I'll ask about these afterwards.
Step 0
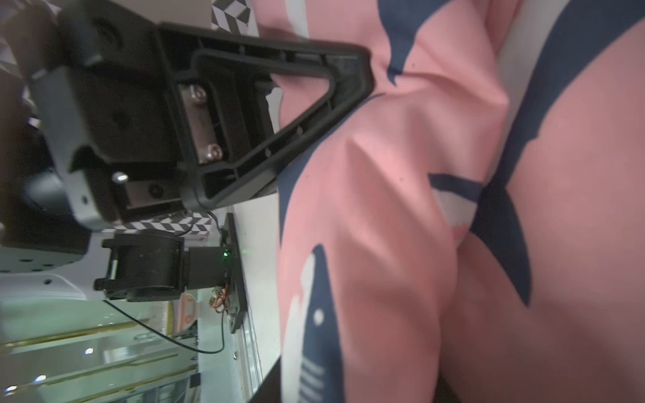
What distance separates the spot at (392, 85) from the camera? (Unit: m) I'd estimate 0.064 m.
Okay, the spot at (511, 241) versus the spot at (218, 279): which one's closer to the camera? The spot at (511, 241) is the nearer one.
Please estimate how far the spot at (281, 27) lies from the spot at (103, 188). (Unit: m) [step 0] I'd say 0.084 m.
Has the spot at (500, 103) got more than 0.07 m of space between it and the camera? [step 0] No.
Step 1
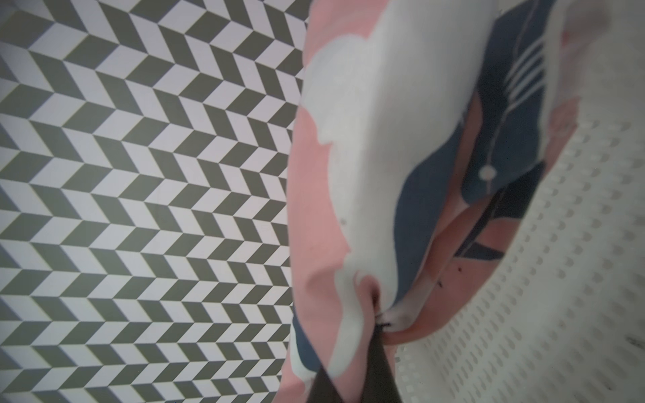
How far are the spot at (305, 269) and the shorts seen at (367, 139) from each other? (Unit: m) Close to 0.036 m.
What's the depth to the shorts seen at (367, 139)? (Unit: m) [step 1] I'd estimate 0.049 m.
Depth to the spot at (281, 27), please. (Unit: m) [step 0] 0.085 m or so.
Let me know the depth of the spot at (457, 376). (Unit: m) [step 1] The depth is 0.223 m.
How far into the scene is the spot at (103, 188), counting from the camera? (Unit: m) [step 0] It's 0.080 m away.
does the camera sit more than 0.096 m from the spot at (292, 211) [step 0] No.
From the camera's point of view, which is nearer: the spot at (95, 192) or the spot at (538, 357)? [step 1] The spot at (538, 357) sits closer.
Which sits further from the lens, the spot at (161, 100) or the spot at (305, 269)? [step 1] The more distant is the spot at (161, 100).
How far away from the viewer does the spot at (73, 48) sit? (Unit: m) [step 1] It's 0.181 m away.
